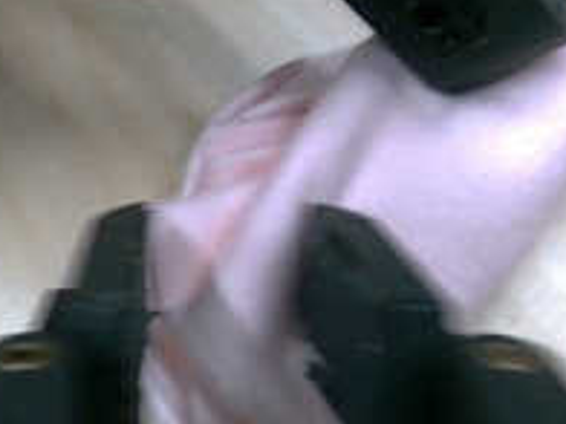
Operator: Distance of the spot at (431, 174) from the lens?
[1] 0.03 m
[2] 0.05 m
[3] 0.10 m
[4] 0.01 m
Robot: [3] 0.10 m
Operator: For the spot at (382, 27) and the spot at (137, 125), whose distance to the camera is larger?
[1] the spot at (137, 125)
[2] the spot at (382, 27)
Robot: [1] the spot at (137, 125)
Operator: What's the distance to the spot at (168, 269) from the camera position?
[1] 0.10 m
[2] 0.06 m
Robot: [1] 0.10 m
Operator: How far away from the viewer does the spot at (114, 131) sit?
[1] 0.22 m
[2] 0.15 m
Robot: [2] 0.15 m
Operator: Give me the direct distance from the spot at (168, 269) to the spot at (431, 174).
[1] 0.04 m
[2] 0.03 m
[3] 0.09 m
[4] 0.06 m
Robot: [1] 0.04 m
Operator: Tell me the distance from the viewpoint to the spot at (38, 27).
[1] 0.10 m
[2] 0.16 m
[3] 0.06 m
[4] 0.27 m
Robot: [2] 0.16 m
